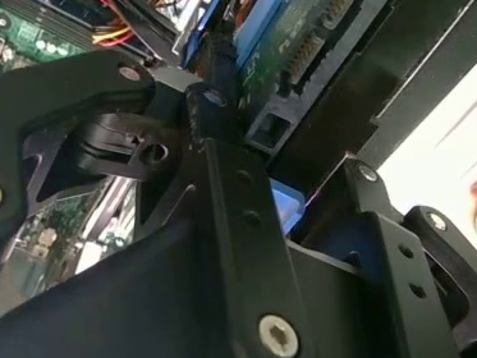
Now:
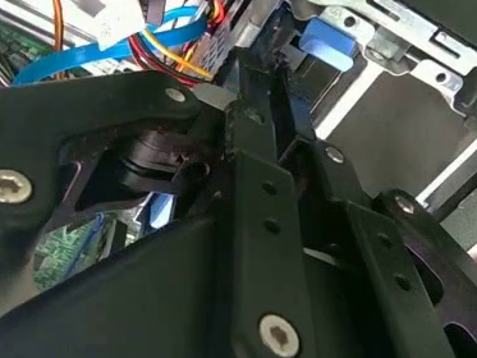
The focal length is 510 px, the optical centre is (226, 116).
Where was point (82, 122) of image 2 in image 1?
on the gripper
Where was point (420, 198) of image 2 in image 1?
hidden
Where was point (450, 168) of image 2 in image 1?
out of view
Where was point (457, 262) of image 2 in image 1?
on the gripper
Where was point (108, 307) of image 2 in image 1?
on the gripper
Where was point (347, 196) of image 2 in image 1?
on the gripper
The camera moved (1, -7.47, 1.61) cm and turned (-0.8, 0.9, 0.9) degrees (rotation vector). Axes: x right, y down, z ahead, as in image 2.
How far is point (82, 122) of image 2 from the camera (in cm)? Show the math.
Same point in image 1: it moves with the camera, so can't triangulate
Depth ≈ 8.9 cm
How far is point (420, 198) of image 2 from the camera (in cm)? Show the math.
Same point in image 1: hidden, so can't triangulate
Depth ≈ 17.5 cm
